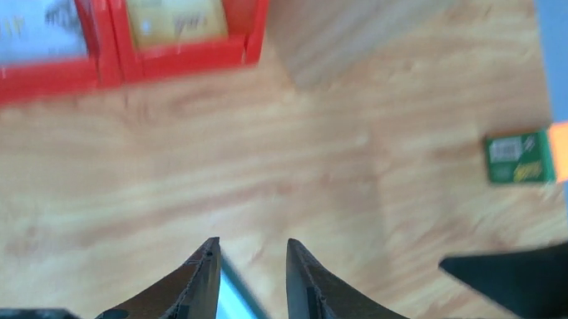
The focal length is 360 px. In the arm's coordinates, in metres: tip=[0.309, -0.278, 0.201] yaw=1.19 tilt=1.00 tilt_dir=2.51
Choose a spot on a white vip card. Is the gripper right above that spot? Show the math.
White vip card: pixel (7, 32)
Where the gripper would land: (177, 234)
Offset right in the image ≈ -0.134 m
Offset up in the image ≈ 0.153 m
Image right, in the arm's axes = (cos(yaw), sin(yaw)) = (cos(1.19), sin(1.19)) = (0.372, 0.928)
Image up, in the arm's axes = (-sin(yaw), cos(yaw)) = (-0.928, 0.372)
Move = offset right × image right + offset up × image up = -0.134 × (0.372, 0.928) + 0.153 × (-0.928, 0.372) = (-0.192, -0.067) m
New position = tip + move = (0.309, -0.278) + (-0.192, -0.067) = (0.117, -0.345) m
Length of the move = √((-0.192)² + (-0.067)²) = 0.203 m
Lined up (within 0.02 m)? 0.203 ≥ 0.02, so no
